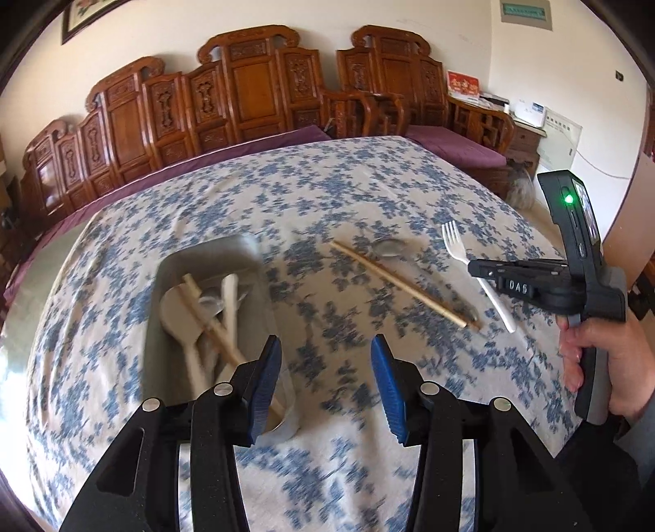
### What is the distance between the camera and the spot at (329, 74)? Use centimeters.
102.7 cm

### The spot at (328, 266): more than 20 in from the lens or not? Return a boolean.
False

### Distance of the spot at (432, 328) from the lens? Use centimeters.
23.7 cm

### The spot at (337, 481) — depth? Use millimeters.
146 mm

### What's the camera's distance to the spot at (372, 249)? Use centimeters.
32.0 cm

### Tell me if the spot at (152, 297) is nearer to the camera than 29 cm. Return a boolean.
True

